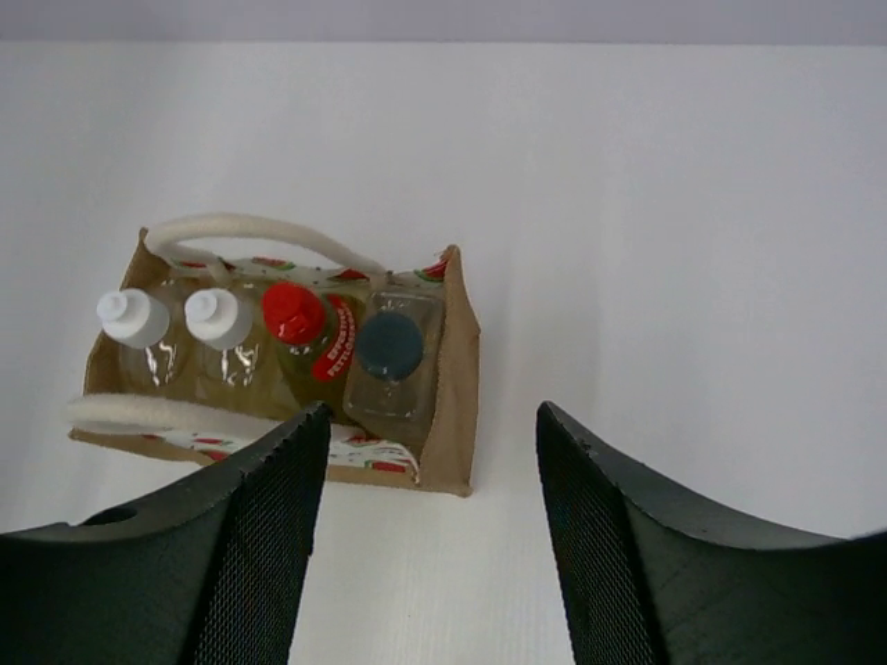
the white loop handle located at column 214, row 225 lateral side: Left.
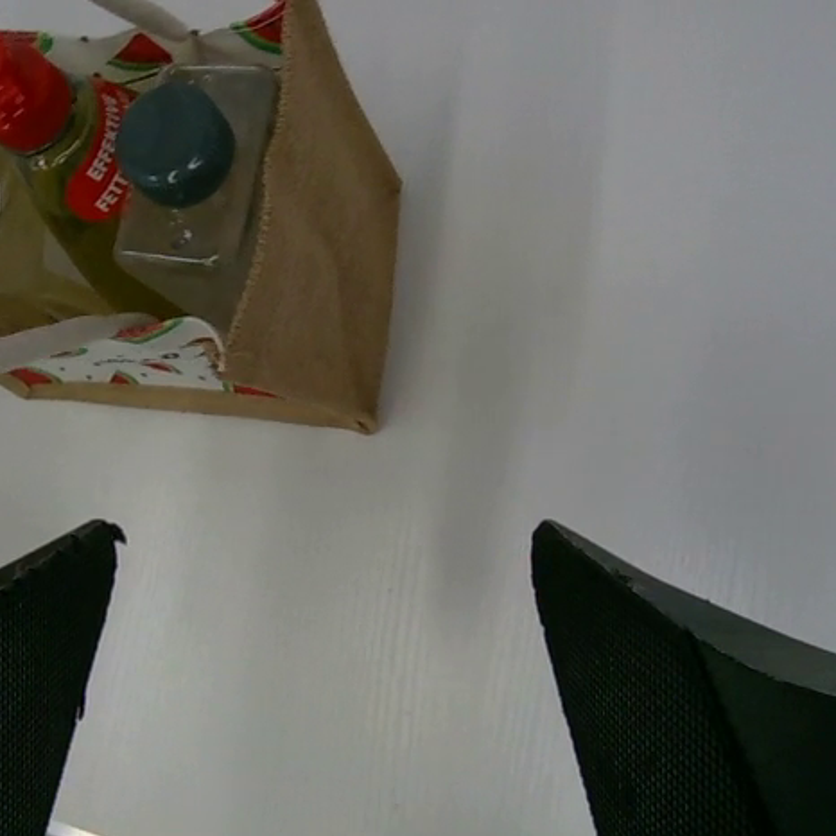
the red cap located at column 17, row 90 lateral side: Left.
